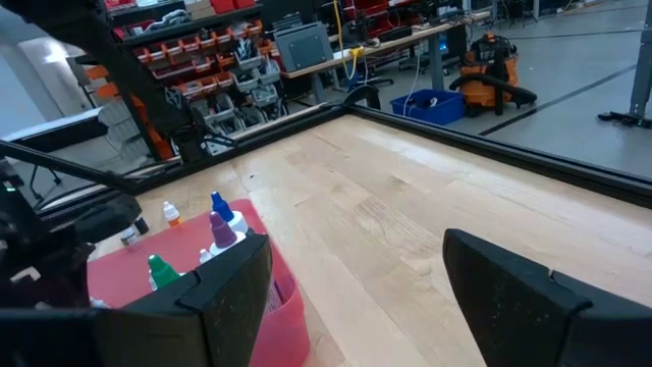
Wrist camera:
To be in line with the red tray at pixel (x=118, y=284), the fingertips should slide 22.3 centimetres to the left.
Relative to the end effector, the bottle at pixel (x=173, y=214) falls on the left.
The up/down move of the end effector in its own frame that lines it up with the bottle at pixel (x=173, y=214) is 14.5 centimetres down.
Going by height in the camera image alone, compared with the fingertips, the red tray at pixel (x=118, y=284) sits lower.
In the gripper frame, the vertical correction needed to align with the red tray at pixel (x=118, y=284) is 15.7 centimetres down.
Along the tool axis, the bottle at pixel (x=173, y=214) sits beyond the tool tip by 31.6 centimetres.
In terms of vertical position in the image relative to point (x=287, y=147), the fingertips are further down.
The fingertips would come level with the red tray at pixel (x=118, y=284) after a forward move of 17.7 centimetres.
